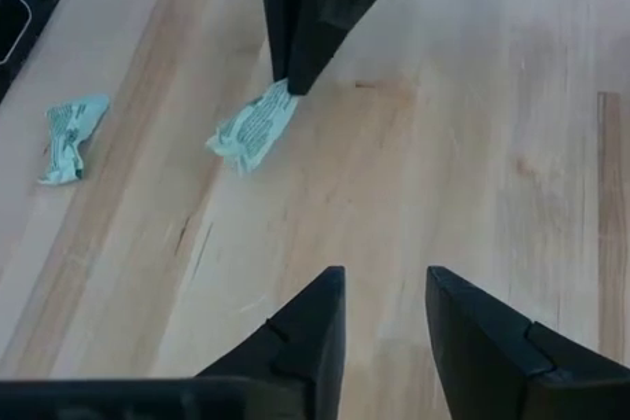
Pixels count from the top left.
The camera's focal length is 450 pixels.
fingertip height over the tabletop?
8.0 centimetres
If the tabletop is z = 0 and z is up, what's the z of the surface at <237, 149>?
1.8 centimetres
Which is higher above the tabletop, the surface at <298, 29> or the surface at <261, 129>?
the surface at <298, 29>
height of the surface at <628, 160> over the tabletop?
0.0 centimetres
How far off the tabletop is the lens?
18.9 centimetres
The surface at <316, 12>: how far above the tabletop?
5.2 centimetres
